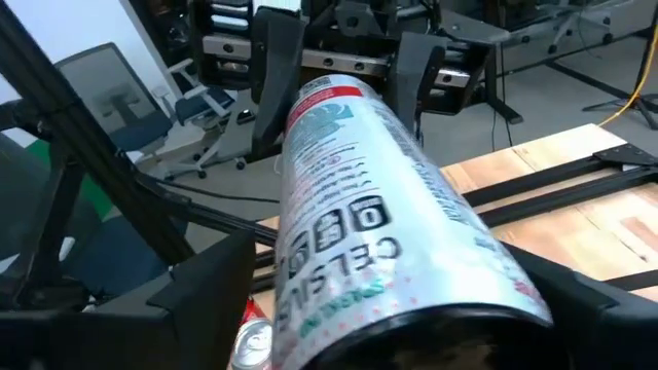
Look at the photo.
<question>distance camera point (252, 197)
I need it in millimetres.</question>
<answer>2402mm</answer>
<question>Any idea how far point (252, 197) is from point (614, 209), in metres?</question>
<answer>2.164m</answer>
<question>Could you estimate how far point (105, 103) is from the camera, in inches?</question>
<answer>109.0in</answer>
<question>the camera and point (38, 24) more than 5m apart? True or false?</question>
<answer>false</answer>
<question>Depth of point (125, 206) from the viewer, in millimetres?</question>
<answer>429mm</answer>
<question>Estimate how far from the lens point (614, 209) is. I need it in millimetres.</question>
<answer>490mm</answer>
